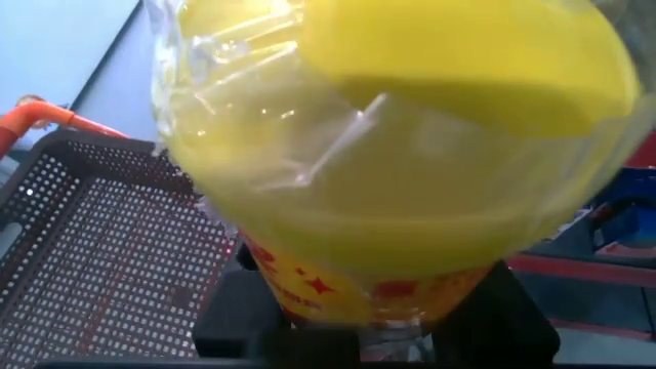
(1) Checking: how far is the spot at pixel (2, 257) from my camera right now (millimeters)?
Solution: ~429 mm.
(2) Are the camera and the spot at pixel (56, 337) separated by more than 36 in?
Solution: No.
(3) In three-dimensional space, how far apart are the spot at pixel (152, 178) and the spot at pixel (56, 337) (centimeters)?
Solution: ~22.9 cm.
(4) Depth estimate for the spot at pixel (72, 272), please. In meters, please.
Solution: ~0.447 m.
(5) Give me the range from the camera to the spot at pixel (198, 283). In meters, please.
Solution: ~0.429 m.
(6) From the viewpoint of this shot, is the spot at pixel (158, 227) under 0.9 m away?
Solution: Yes.
